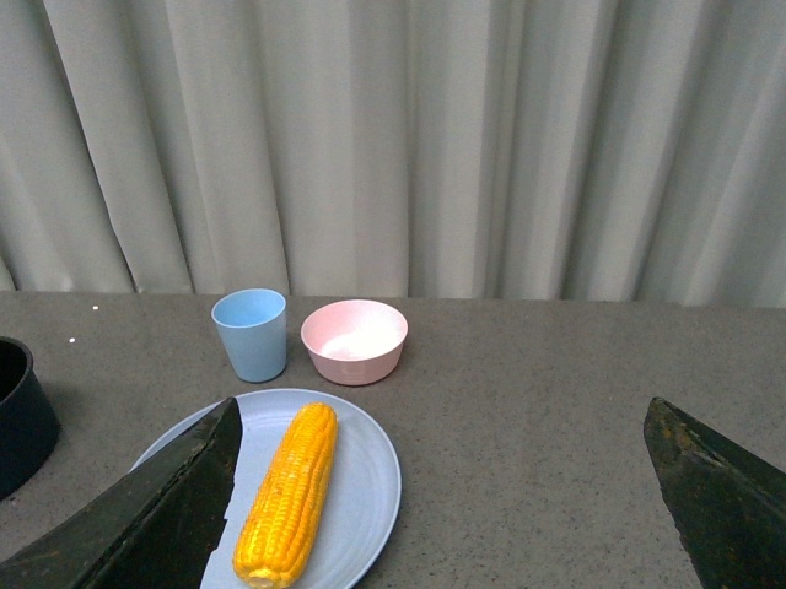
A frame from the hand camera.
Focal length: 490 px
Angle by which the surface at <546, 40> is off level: 87°
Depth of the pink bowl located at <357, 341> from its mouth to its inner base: 4.3 cm
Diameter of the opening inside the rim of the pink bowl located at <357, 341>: 11.4 cm
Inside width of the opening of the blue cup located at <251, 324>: 7.2 cm
